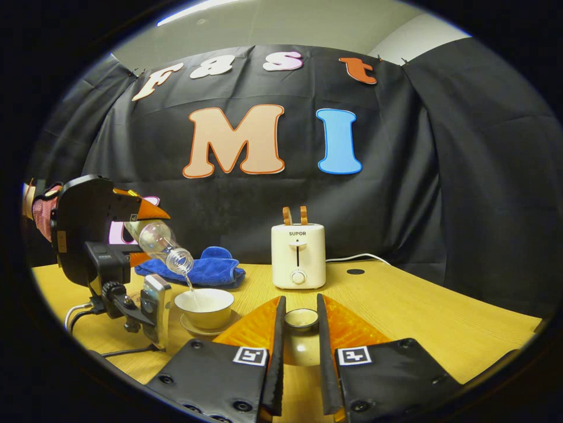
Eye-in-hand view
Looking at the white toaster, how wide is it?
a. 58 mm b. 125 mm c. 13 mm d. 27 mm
b
